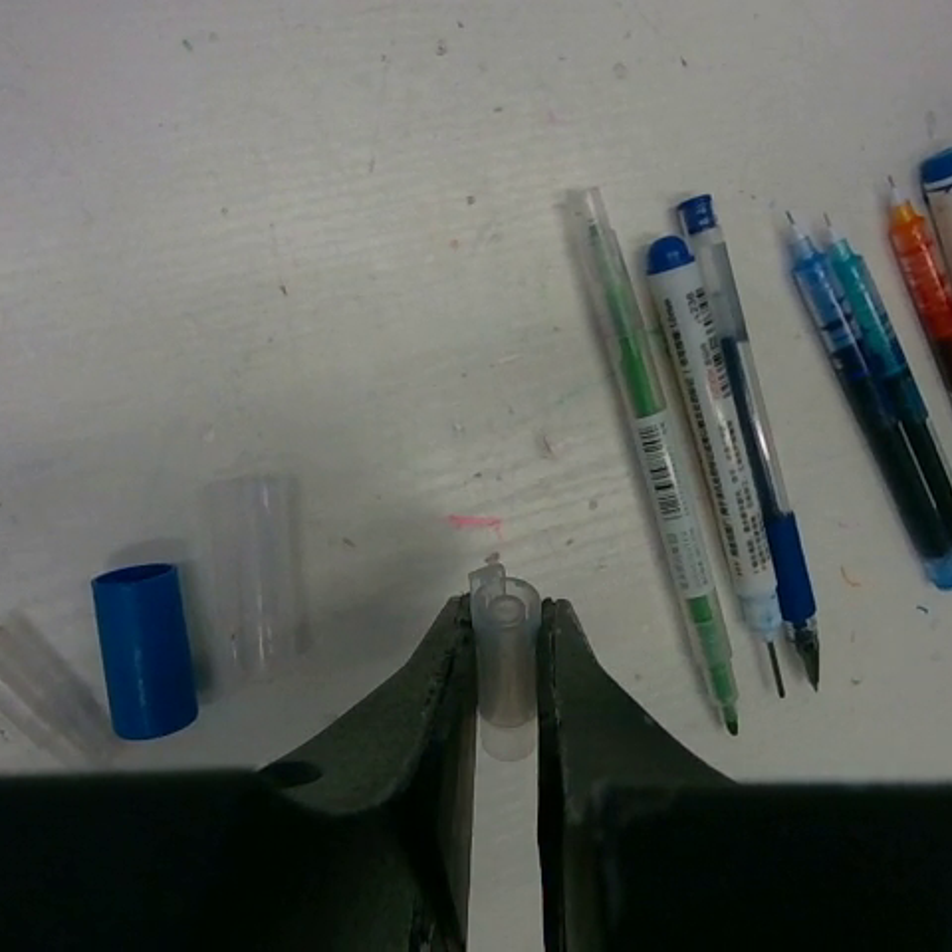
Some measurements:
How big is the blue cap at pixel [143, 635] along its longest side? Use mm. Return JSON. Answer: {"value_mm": 32}
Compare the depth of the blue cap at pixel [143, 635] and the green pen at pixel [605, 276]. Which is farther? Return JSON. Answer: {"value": "green pen"}
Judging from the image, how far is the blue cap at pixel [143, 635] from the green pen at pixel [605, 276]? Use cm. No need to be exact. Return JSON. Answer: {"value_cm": 12}
